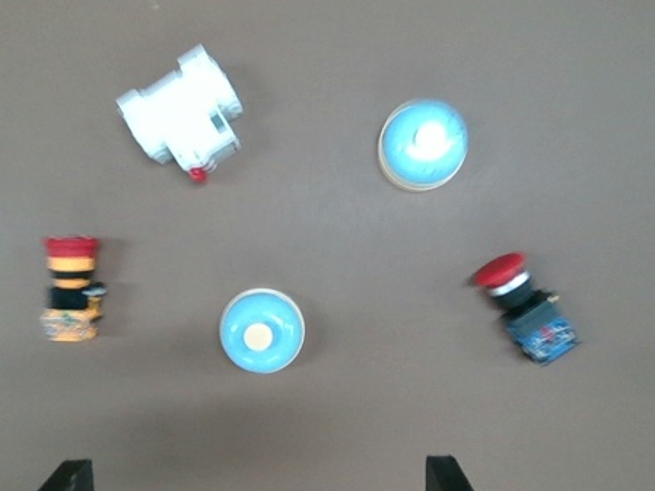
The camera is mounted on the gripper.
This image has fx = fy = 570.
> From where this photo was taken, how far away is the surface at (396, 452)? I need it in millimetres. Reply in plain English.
The surface at (396, 452) appears at a camera distance of 432 millimetres.
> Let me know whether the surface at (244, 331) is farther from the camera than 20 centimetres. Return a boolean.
True
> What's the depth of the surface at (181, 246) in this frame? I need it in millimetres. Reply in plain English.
The estimated depth of the surface at (181, 246) from the camera is 431 millimetres.
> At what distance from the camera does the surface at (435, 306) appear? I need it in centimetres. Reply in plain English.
Measured from the camera, the surface at (435, 306) is 43.3 centimetres away.
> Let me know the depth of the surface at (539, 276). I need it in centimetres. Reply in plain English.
The camera is separated from the surface at (539, 276) by 43.4 centimetres.
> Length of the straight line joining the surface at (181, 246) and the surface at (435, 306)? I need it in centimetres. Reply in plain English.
Straight-line distance, the surface at (181, 246) to the surface at (435, 306): 20.0 centimetres.
